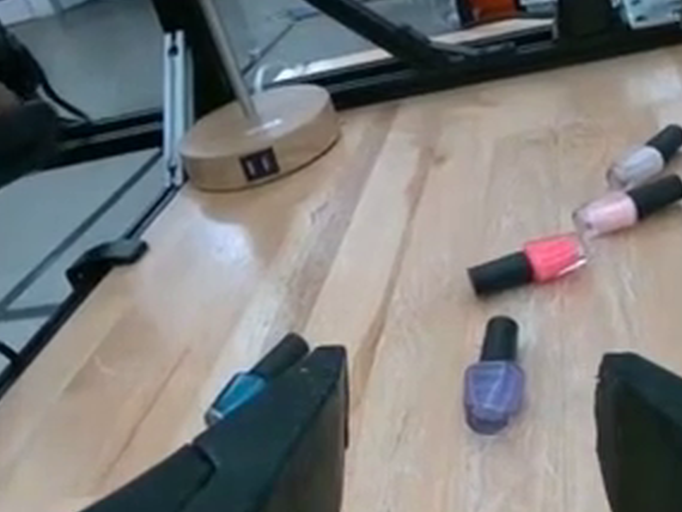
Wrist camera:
Input: Verify: point (544, 479) has smaller depth from the camera than point (620, 269). Return a boolean.
Output: True
Input: Estimate how far from the lens point (542, 467) is. Use centimetres.
Output: 29.6
Input: Say the depth of point (147, 434). Use centimetres.
Output: 39.2
Input: please estimate depth for point (171, 494)
Use centimetres.
Output: 6.5
Input: What's the camera's distance to point (513, 376)? Use centimetres.
Output: 32.7
Input: Find the real distance, not the image one, between point (508, 462) and point (171, 494). Use centimetres.
Output: 25.9
